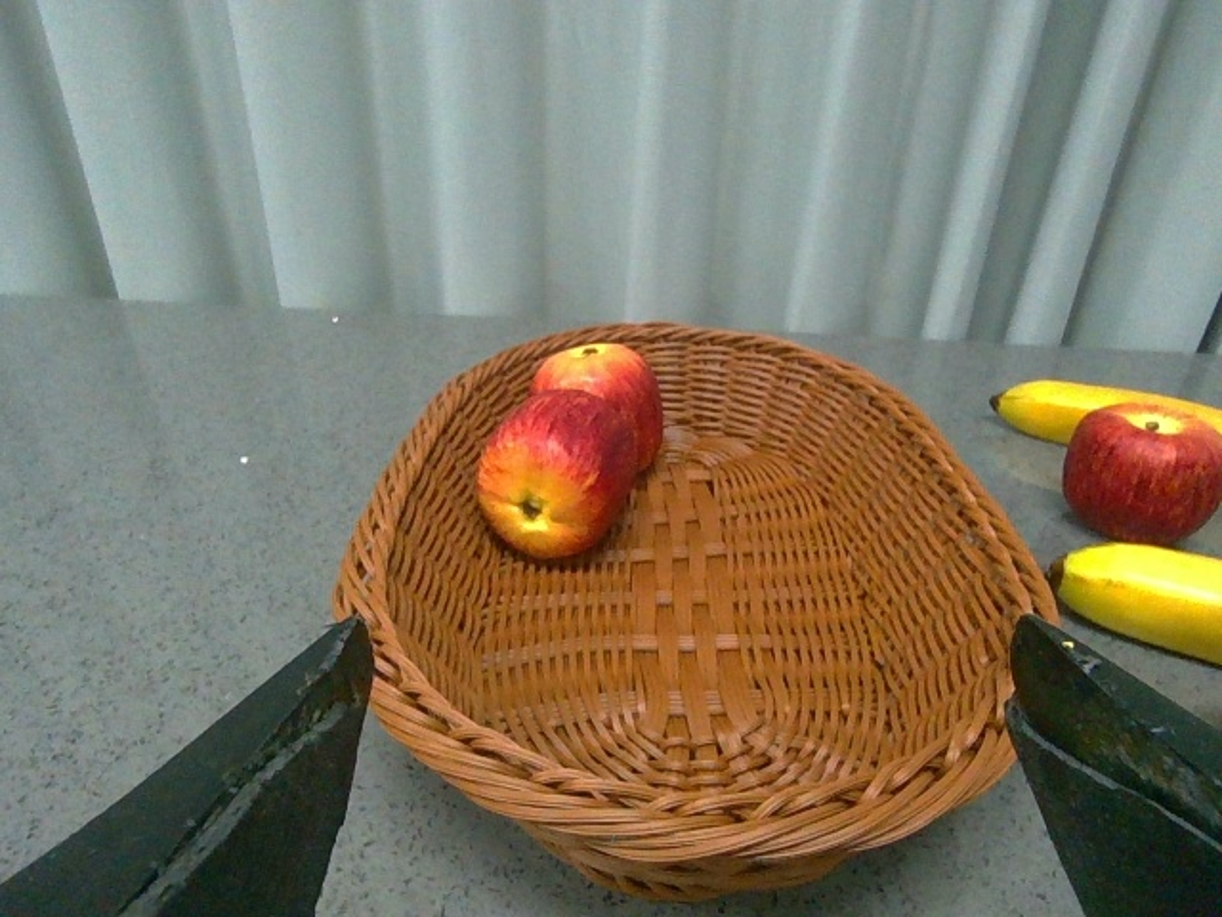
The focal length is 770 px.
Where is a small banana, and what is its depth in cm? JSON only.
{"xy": [1152, 593], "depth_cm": 31.3}
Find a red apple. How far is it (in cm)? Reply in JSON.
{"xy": [608, 371], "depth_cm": 36.8}
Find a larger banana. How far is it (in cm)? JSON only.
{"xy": [1045, 409], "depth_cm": 47.9}
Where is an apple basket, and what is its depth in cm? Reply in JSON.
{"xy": [732, 698], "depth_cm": 27.3}
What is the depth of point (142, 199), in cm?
64.6
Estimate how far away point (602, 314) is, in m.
0.687
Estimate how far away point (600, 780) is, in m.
0.176
